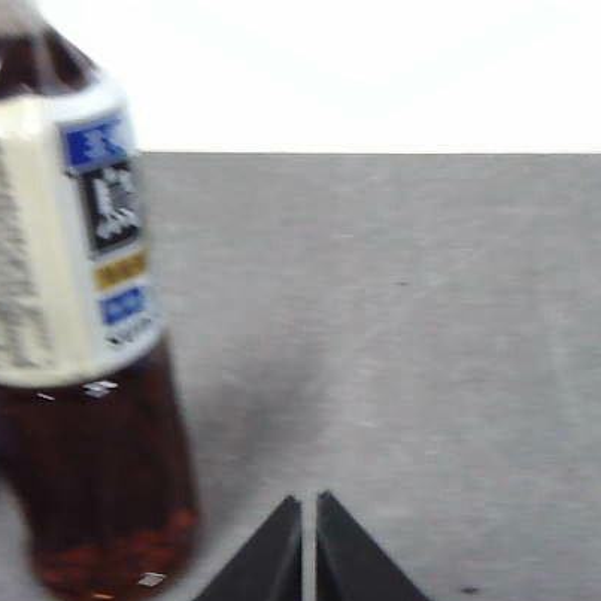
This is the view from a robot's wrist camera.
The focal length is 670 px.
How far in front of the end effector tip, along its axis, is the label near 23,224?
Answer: 6.4 cm from the fingertips.
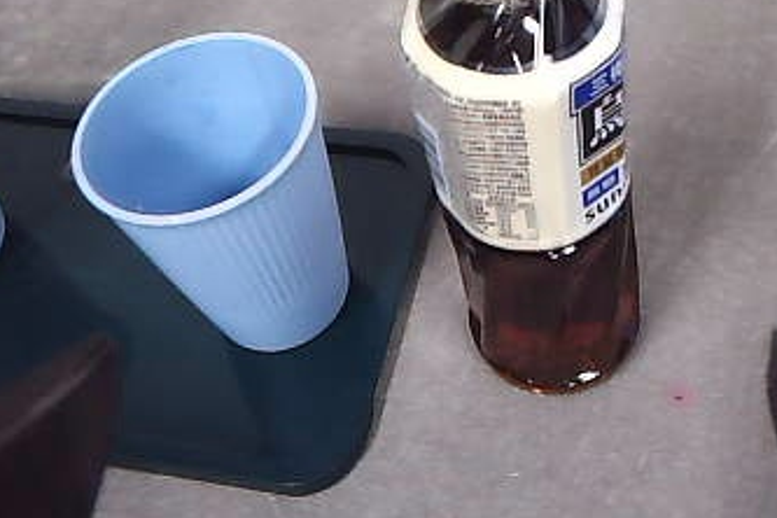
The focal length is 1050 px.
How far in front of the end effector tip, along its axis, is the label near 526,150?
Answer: 15.1 cm from the fingertips.
